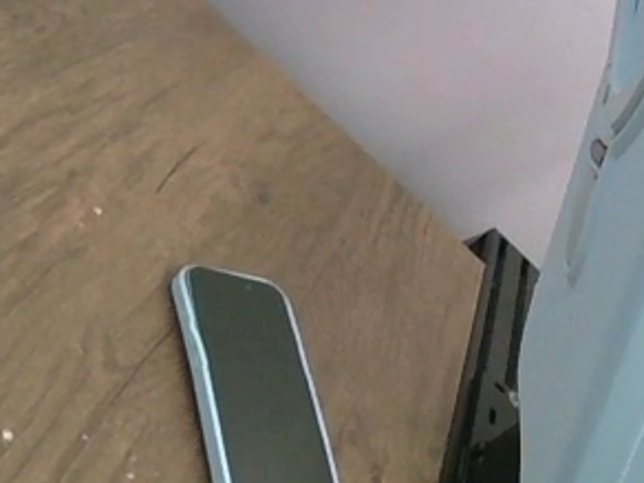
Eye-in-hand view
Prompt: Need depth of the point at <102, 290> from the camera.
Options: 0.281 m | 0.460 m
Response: 0.460 m

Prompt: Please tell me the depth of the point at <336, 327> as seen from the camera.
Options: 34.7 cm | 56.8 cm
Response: 56.8 cm

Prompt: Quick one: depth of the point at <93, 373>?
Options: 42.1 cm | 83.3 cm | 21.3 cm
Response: 42.1 cm

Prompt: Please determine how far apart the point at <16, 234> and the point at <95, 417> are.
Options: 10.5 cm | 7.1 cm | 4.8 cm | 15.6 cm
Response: 10.5 cm

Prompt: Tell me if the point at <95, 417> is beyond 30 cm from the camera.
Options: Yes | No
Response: Yes

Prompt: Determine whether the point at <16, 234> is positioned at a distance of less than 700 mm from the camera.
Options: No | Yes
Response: Yes

